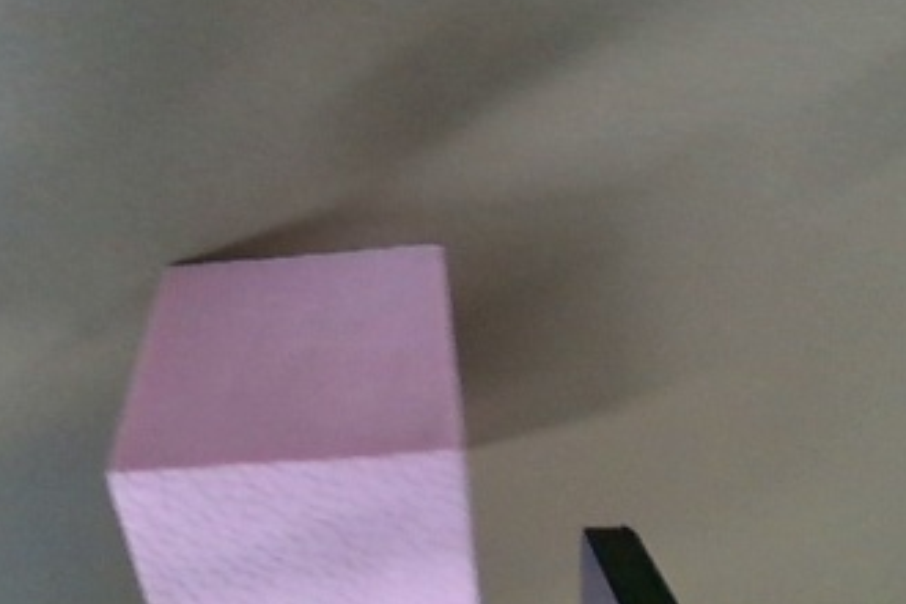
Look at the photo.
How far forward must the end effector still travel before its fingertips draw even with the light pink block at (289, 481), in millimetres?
12
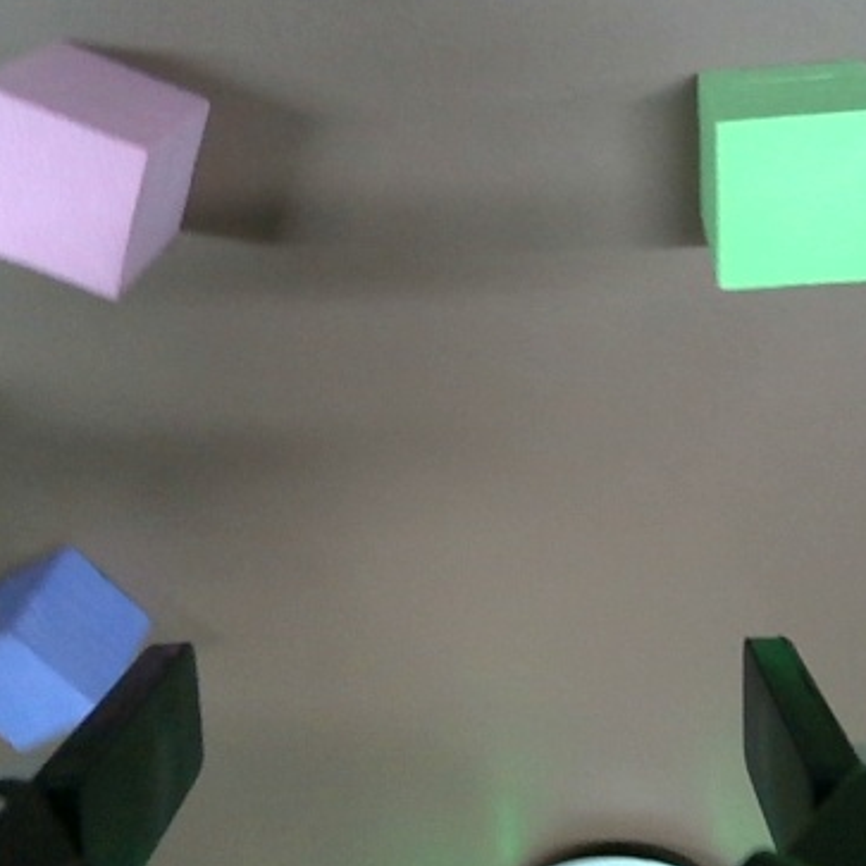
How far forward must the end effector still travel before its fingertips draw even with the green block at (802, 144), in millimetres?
139
